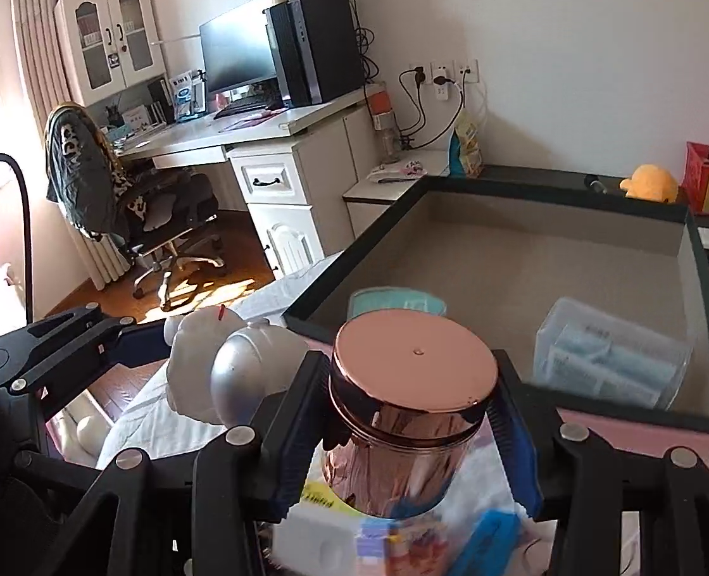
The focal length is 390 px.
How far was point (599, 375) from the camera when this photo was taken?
0.170m

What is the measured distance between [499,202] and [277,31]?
106.6 cm

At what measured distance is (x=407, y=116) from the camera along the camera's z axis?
4.432ft

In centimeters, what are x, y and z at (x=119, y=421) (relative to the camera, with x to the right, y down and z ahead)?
(-21.1, 12.0, 28.8)

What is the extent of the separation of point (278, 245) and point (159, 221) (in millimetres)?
721

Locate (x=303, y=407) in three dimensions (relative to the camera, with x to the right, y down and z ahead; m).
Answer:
(-0.013, 0.029, 0.092)

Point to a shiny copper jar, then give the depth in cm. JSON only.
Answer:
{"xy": [406, 411], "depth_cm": 8.4}

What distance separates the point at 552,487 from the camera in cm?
6.2

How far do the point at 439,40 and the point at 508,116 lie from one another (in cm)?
36.6

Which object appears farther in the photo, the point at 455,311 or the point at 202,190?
the point at 202,190

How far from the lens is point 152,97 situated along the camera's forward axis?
2.046 metres

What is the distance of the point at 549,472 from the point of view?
2.57 inches

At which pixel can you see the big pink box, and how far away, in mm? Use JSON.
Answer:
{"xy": [632, 427], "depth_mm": 148}

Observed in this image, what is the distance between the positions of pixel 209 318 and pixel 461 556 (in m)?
0.162

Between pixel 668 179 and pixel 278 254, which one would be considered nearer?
pixel 668 179

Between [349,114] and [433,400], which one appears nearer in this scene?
[433,400]

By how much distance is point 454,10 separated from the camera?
40.58 inches

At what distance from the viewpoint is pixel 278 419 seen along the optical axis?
8.7cm

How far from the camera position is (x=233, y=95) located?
166.0 centimetres
